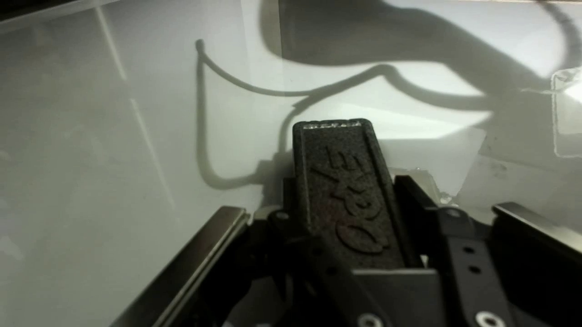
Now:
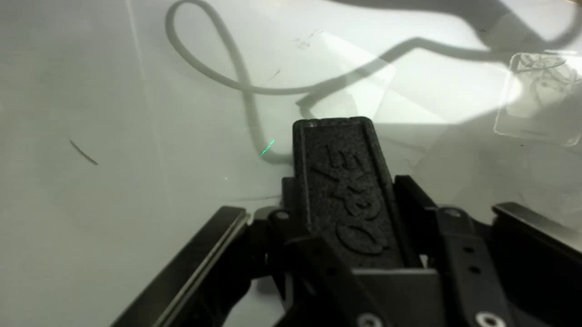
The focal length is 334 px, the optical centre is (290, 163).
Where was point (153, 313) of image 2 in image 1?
on the gripper
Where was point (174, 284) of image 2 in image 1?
on the gripper
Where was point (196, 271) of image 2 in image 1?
on the gripper
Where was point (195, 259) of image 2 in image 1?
on the gripper
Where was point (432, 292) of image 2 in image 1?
on the gripper
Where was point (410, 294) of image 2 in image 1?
on the gripper
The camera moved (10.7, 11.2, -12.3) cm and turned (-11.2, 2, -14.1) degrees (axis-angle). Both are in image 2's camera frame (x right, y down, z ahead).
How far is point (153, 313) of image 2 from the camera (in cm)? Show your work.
In image 1: it moves with the camera, so can't triangulate
Depth ≈ 7.6 cm
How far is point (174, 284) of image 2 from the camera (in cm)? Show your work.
In image 1: it moves with the camera, so can't triangulate
Depth ≈ 8.6 cm
